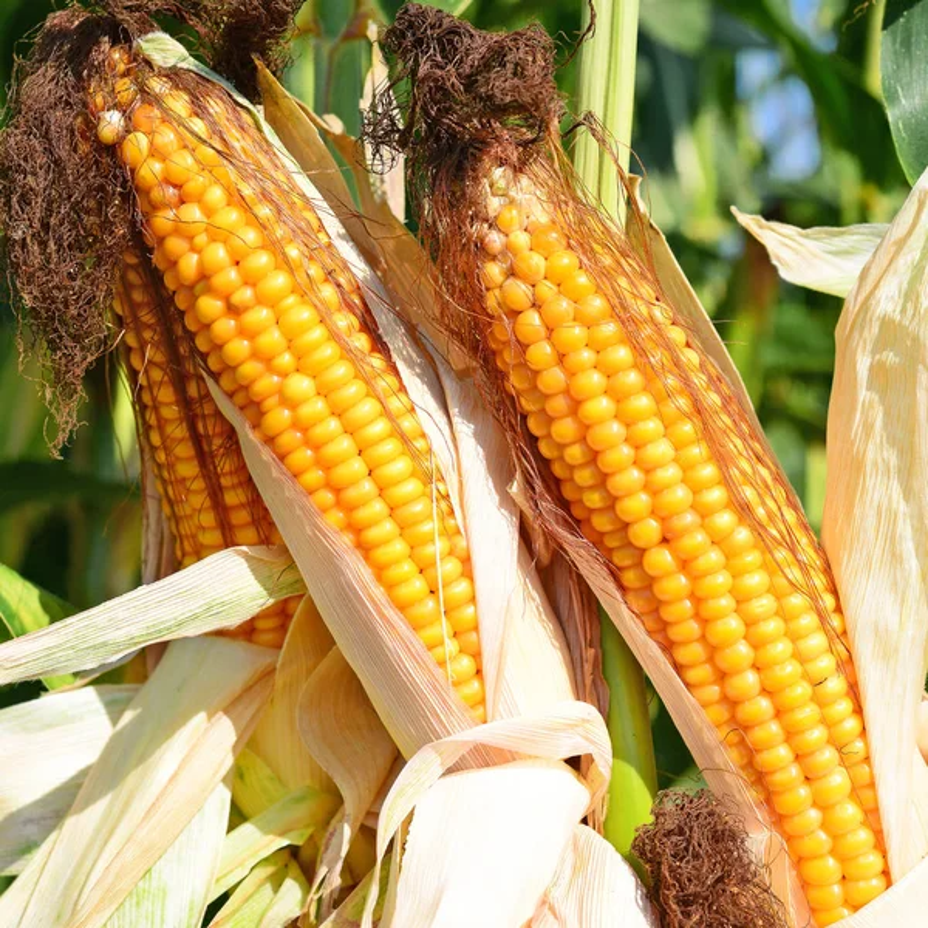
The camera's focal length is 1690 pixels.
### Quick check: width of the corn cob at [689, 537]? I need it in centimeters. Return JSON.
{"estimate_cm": 4.2}

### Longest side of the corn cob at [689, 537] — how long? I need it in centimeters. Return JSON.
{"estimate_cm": 18.5}

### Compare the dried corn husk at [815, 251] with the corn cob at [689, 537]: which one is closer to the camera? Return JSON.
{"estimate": "corn cob"}

